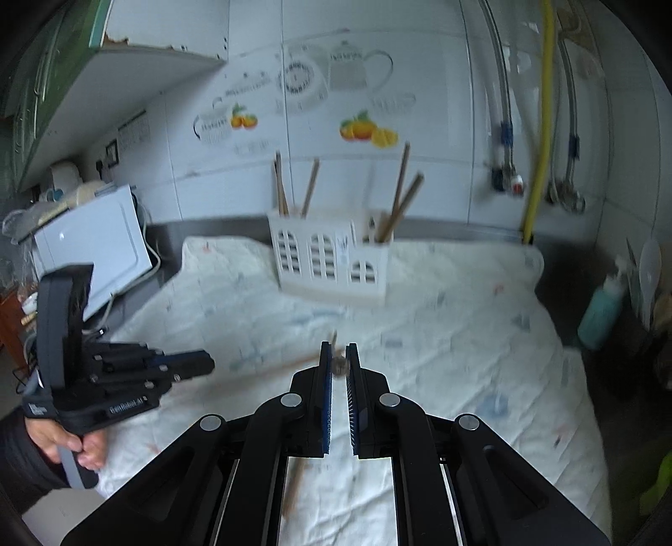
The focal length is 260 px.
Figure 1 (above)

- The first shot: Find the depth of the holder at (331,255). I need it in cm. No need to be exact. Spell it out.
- thirty-eight centimetres
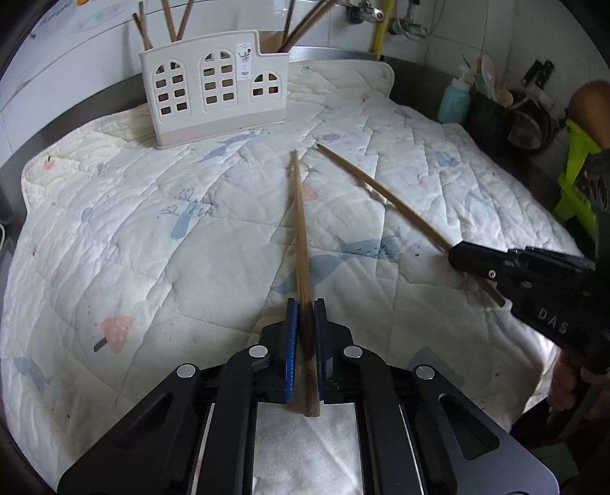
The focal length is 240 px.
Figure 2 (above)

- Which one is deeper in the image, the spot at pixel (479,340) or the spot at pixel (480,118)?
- the spot at pixel (480,118)
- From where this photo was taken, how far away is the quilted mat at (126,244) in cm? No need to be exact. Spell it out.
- fifteen centimetres
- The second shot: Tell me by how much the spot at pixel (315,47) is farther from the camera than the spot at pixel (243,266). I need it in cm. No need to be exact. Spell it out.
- eighteen centimetres
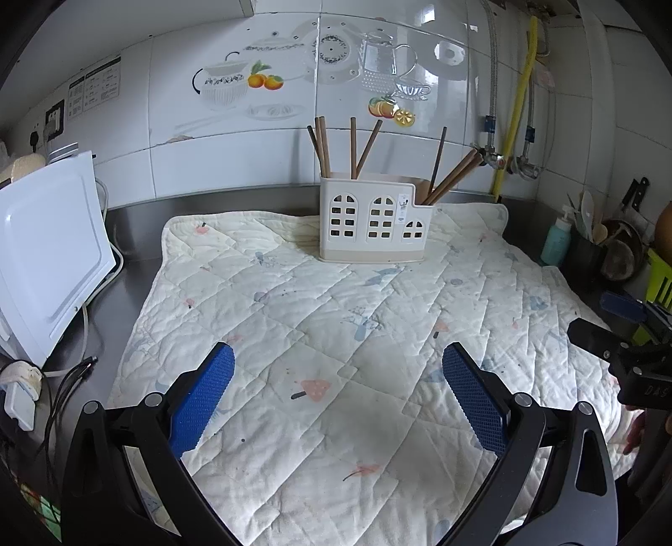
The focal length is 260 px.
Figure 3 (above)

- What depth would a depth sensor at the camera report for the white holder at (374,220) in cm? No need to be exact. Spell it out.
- forty-one centimetres
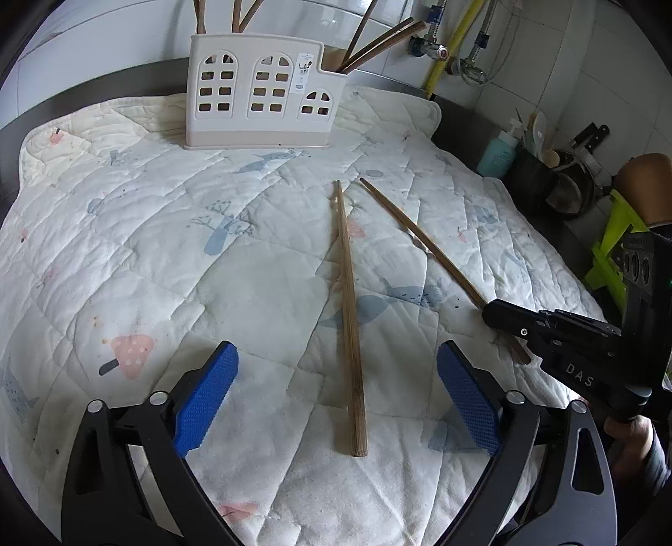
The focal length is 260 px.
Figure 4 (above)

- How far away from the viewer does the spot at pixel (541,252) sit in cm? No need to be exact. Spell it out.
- thirty centimetres
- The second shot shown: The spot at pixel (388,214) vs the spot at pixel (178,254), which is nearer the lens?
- the spot at pixel (178,254)
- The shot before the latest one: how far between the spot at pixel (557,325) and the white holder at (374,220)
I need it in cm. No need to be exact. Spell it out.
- thirty-six centimetres
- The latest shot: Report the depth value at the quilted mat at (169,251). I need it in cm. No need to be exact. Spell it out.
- fifteen centimetres
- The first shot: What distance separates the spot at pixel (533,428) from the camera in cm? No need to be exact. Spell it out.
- nineteen centimetres
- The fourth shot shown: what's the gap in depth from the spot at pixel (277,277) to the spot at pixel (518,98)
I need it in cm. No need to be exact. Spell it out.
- twenty-five centimetres
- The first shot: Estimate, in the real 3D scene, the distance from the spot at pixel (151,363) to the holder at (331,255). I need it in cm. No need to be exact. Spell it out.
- twenty-eight centimetres
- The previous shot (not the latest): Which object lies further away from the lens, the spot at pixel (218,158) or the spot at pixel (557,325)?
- the spot at pixel (218,158)
